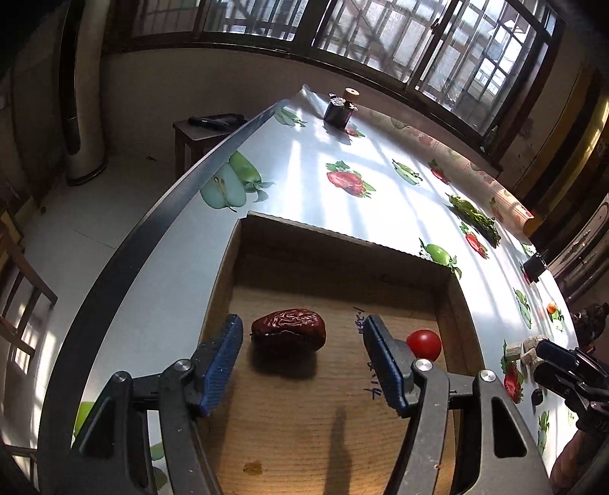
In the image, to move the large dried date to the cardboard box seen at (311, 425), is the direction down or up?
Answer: Down.
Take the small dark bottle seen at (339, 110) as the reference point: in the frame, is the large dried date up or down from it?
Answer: Down.
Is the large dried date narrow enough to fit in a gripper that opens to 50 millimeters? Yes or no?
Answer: Yes.
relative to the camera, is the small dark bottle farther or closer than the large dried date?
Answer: Farther.
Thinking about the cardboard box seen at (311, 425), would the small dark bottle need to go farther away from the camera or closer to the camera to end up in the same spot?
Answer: Closer.
